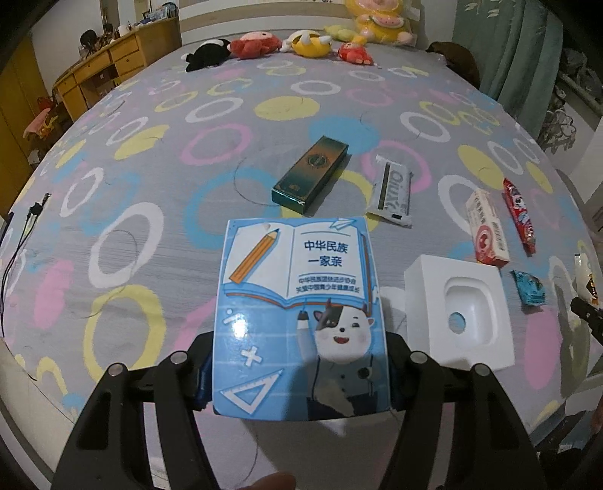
The additional distance from the camera to the point at x=392, y=293, beyond the point at x=426, y=369, is 11.3 centimeters.
Along the camera's viewing axis, the point at x=189, y=163 is 26.0 centimeters out.
Looking through the camera, the point at x=443, y=311 is about 13.7 centimeters away.
Of the point at x=270, y=229 and the point at x=335, y=107, the more distant from the viewpoint is the point at x=335, y=107.
Between the point at x=392, y=293 and the point at x=335, y=107, the distance is 32.8 centimeters.
Looking through the camera, the point at x=230, y=443 is about 11.6 centimeters away.
